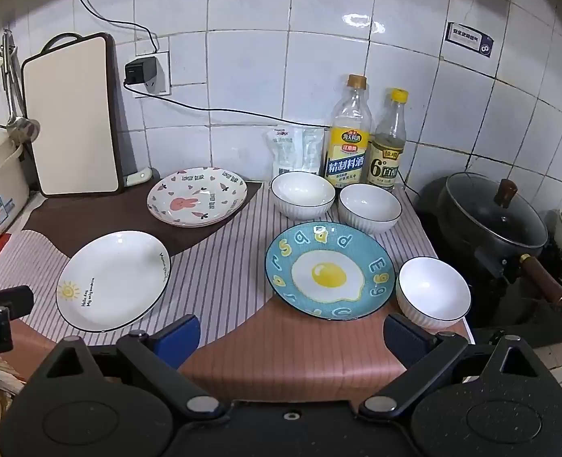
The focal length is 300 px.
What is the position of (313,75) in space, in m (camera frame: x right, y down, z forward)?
(0.062, -0.303, 0.539)

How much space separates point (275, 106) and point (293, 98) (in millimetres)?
43

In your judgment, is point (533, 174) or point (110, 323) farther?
point (533, 174)

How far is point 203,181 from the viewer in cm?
67.1

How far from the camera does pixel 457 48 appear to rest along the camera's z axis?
452 mm

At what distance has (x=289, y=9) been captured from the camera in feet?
1.487

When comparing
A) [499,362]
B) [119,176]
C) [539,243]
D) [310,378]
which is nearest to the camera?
[499,362]

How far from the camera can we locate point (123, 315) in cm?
38.0

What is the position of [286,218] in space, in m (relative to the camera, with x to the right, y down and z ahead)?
(0.010, -0.020, 0.581)

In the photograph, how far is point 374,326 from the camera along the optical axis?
38.7 cm

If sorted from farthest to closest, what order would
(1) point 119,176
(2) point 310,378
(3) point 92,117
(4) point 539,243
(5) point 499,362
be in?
(1) point 119,176, (3) point 92,117, (4) point 539,243, (2) point 310,378, (5) point 499,362

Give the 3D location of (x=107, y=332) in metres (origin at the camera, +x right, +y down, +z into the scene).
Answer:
(-0.244, 0.140, 0.353)

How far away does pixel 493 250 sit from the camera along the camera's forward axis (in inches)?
16.93

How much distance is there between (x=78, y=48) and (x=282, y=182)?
563 millimetres

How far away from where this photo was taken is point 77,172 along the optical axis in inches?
24.86

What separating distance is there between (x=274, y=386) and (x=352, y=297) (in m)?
0.172

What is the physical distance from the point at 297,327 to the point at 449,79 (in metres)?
0.564

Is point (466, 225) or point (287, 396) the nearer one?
point (287, 396)

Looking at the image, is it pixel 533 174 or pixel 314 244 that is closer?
pixel 314 244

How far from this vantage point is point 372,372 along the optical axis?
0.331 meters

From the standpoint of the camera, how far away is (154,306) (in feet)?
1.323

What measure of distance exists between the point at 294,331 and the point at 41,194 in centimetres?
81.1

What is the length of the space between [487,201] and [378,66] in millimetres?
354
